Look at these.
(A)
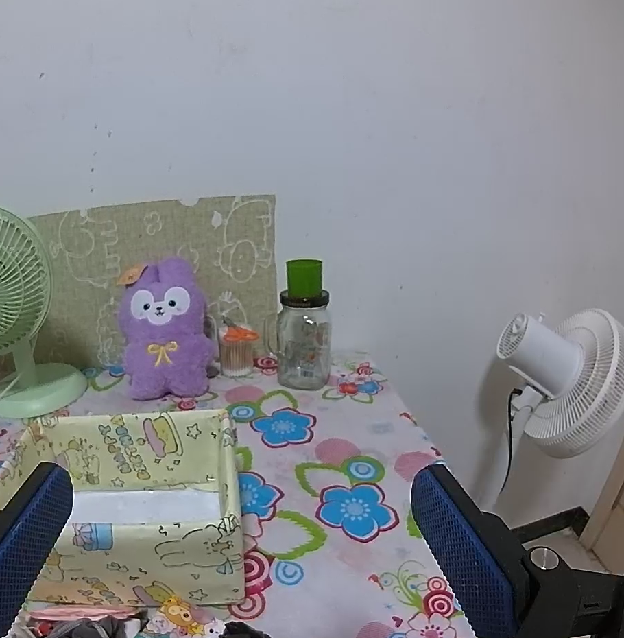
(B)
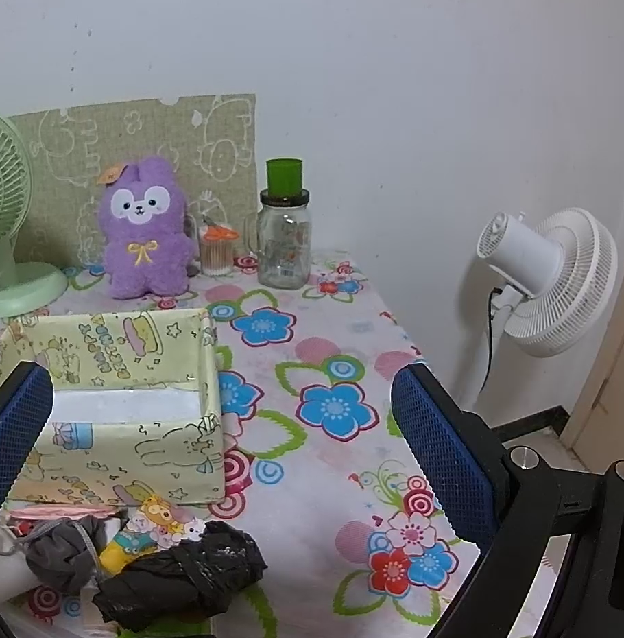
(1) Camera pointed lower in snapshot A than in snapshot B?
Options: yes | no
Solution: no
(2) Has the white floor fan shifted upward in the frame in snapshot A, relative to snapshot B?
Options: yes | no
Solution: no
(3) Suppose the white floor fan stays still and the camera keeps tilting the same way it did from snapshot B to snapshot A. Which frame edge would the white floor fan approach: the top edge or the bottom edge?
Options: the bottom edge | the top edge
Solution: the bottom edge
